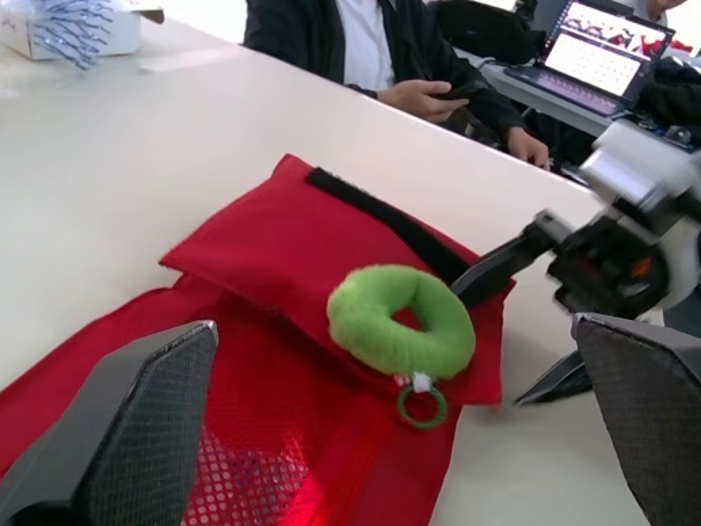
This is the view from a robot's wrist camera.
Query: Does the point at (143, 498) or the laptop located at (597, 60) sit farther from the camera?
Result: The laptop located at (597, 60)
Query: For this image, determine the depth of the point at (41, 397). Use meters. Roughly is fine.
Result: 0.21m
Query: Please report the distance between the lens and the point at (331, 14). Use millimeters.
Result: 1010mm
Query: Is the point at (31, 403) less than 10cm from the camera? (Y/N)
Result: N
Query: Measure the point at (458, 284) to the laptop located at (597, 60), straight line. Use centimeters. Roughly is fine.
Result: 144cm
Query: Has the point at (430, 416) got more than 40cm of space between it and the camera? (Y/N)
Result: N
